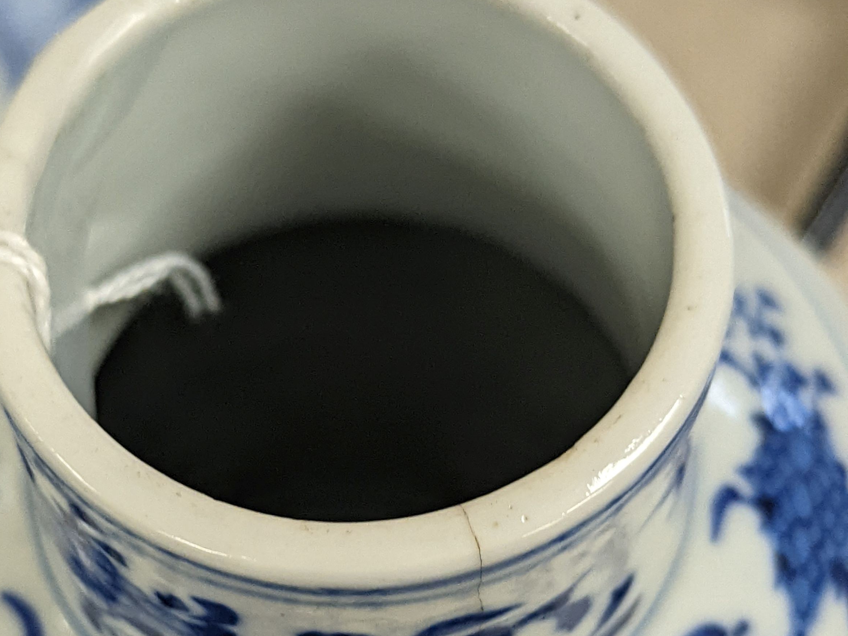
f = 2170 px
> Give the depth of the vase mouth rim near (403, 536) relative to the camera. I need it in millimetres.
255
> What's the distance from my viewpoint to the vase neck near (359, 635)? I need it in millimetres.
264
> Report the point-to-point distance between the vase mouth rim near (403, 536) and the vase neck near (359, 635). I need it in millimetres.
16
